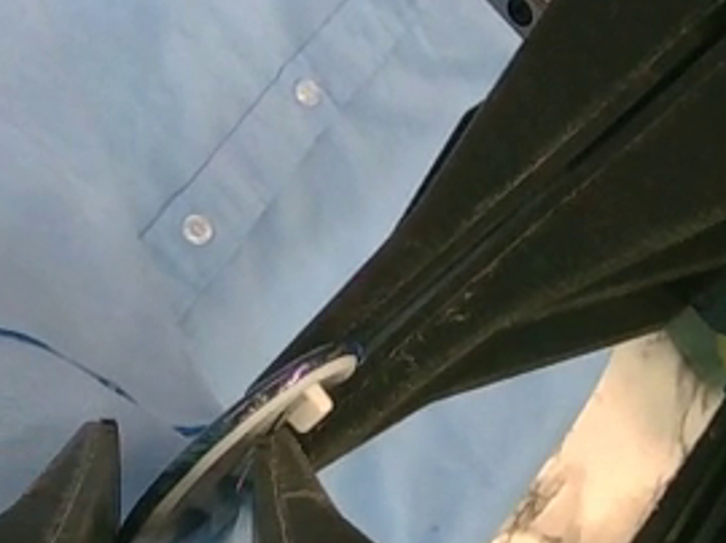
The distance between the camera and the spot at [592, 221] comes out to 13.9 centimeters.
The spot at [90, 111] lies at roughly 35.9 centimeters from the camera.
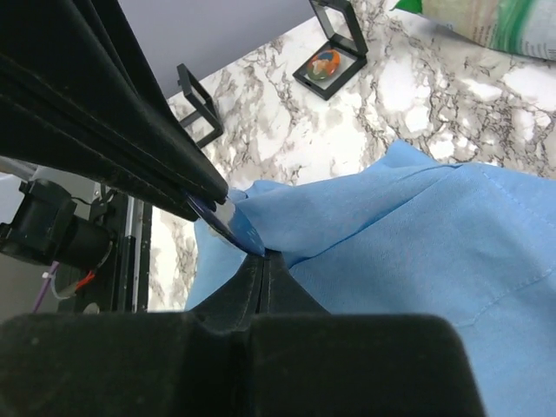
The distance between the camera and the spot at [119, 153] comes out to 7.4 centimeters.
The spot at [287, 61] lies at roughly 47.7 centimeters from the camera.
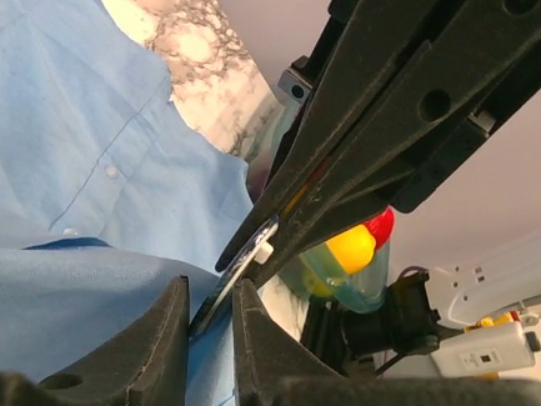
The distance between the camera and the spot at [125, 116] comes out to 42.0 centimeters.
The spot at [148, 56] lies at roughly 47.3 centimeters from the camera.
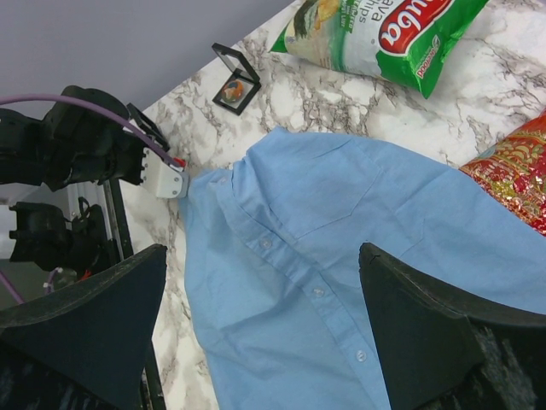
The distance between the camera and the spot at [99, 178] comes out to 45.6 centimeters.
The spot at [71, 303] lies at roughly 8.4 centimeters from the camera.
